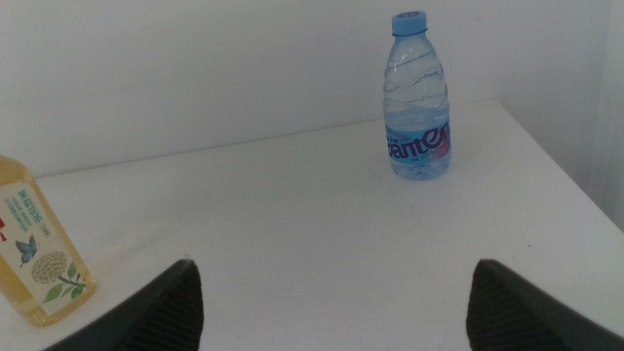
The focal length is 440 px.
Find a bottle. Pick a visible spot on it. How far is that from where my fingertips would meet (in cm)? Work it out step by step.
Where the fingertips would meet: pixel (332, 296), depth ≈ 11.9 cm
Bottle: pixel (414, 87), depth ≈ 42.4 cm
Forward = object depth - fingertip depth = 42.4 - 11.9 = 30.5 cm
Right of the fingertips ≈ 9.8 cm
Down from the fingertips ≈ -11.9 cm
Straight-line distance = √(forward² + right² + down²) = √(30.5² + 9.8² + (-11.9)²) = 34.2 cm
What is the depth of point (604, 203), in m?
0.62
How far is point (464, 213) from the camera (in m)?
0.41
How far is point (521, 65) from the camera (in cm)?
58.2
